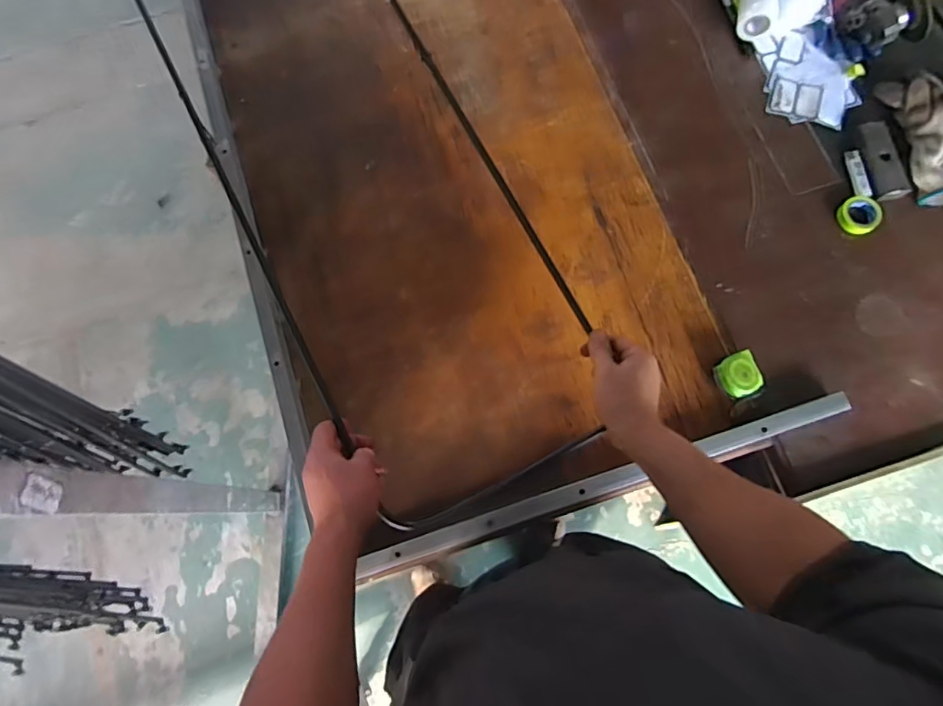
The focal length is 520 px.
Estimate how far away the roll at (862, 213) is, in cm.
79.1
